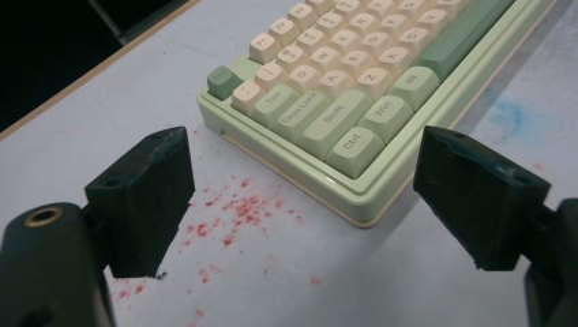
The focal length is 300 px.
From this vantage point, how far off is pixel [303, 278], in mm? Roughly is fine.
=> 131 mm
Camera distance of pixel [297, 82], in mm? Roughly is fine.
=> 169 mm
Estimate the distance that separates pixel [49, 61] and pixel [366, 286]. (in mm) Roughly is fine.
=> 1811 mm
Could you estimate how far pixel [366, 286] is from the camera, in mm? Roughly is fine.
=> 121 mm
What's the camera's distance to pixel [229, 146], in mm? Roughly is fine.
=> 202 mm
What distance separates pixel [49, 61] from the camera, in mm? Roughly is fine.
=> 1397 mm
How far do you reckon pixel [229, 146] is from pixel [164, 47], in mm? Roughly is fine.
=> 227 mm
